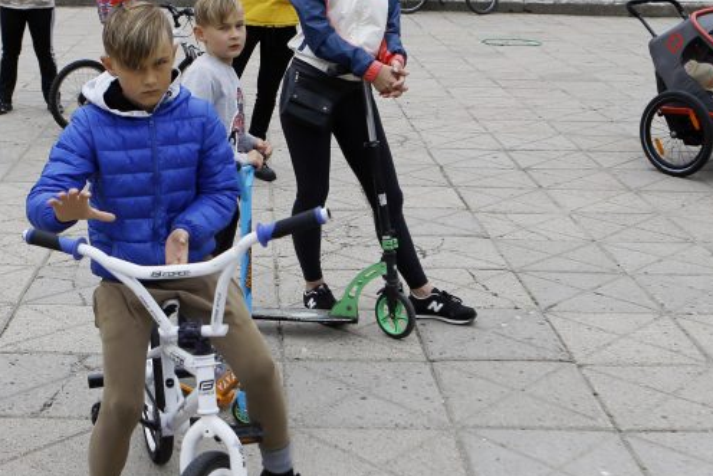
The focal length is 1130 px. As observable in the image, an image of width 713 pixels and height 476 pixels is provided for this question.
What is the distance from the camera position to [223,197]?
331 cm

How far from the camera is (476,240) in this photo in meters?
6.39

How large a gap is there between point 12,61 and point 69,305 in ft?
15.2

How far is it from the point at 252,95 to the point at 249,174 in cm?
647

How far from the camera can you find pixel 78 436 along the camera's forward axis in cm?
404

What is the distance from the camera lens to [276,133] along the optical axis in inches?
353

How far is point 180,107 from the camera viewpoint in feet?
10.8

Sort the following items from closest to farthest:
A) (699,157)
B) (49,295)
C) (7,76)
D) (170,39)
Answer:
(170,39), (49,295), (699,157), (7,76)

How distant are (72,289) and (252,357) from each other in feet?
8.23

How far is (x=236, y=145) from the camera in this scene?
4.43 metres

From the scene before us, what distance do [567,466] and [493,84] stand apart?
7708 mm

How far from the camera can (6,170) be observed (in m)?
7.61

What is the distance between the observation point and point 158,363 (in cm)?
342

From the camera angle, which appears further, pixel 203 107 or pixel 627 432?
pixel 627 432

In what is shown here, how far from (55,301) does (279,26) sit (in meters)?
2.45

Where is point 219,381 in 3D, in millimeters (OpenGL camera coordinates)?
(-471, -492, -3853)

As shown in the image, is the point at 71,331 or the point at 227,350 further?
the point at 71,331

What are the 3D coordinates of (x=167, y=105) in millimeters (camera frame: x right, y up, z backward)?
(-550, 385, -3250)

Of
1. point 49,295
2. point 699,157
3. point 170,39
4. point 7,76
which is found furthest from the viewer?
point 7,76

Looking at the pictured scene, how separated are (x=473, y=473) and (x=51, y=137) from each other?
561 cm

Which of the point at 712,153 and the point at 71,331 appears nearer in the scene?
the point at 71,331

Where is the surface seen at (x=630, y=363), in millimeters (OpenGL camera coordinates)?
(1157, -529, -4853)

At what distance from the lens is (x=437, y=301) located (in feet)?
16.9
